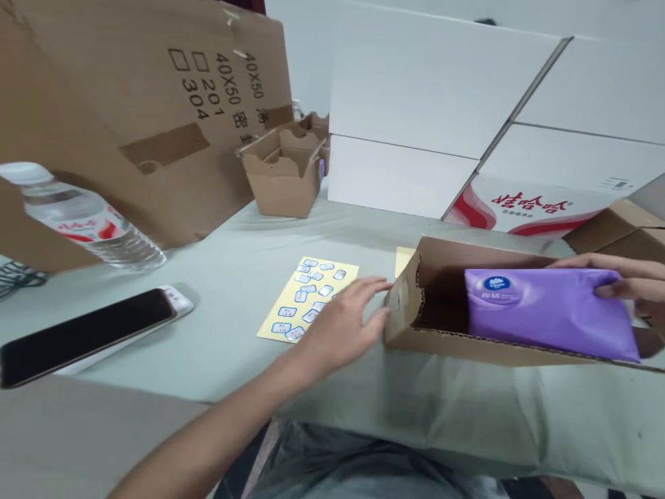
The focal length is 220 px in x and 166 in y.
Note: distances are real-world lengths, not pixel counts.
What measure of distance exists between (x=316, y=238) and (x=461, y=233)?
15.40 inches

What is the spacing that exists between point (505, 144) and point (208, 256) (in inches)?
26.00

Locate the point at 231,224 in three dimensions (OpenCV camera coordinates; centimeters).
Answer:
(-22.9, -7.6, 54.1)

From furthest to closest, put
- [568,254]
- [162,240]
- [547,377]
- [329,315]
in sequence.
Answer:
[568,254], [162,240], [547,377], [329,315]

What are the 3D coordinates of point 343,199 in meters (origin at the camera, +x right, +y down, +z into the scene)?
(0.035, -0.191, 0.630)

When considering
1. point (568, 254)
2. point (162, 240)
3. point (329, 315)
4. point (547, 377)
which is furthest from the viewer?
point (568, 254)

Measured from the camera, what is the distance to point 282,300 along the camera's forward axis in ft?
1.275

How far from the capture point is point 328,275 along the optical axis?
437 mm

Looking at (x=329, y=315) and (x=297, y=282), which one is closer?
(x=329, y=315)

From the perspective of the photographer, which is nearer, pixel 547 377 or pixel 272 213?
pixel 547 377

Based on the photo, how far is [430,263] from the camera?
283 mm

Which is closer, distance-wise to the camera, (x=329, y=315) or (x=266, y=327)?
(x=329, y=315)

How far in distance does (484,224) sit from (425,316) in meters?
0.465

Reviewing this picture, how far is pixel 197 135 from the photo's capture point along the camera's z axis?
419 mm

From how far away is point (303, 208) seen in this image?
56.1 cm

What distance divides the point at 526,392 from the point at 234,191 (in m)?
0.731

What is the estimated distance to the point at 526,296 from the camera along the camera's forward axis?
0.612ft

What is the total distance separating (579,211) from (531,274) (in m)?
0.536

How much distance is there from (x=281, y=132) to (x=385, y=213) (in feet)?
1.290

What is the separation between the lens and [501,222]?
1.846 ft

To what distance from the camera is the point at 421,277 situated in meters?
0.294

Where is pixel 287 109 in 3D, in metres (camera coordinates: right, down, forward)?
(-0.125, -0.534, 0.656)

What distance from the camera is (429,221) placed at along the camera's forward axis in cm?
59.1
